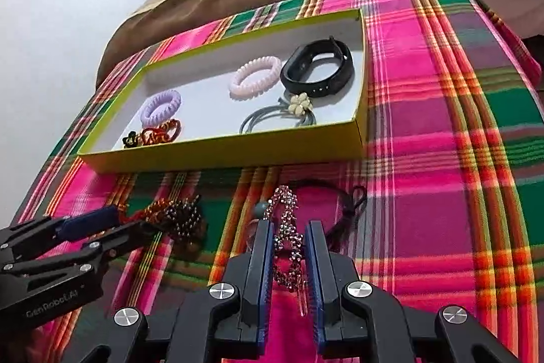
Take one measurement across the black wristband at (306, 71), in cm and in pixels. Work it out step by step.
Actual size ~ 5.9 cm
Edges: (280, 79), (352, 59)
Size in pixels = sqrt((352 - 280)**2 + (79 - 59)**2) = 75 px
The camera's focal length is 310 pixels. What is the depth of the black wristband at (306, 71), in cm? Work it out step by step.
Distance = focal length * actual size / size in pixels = 310 * 5.9 / 75 = 24.4 cm
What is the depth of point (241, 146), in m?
0.196
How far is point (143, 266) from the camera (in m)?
0.188
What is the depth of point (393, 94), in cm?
21.1
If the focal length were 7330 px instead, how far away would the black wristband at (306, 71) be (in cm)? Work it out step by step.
Distance = focal length * actual size / size in pixels = 7330 * 5.9 / 75 = 576.6 cm
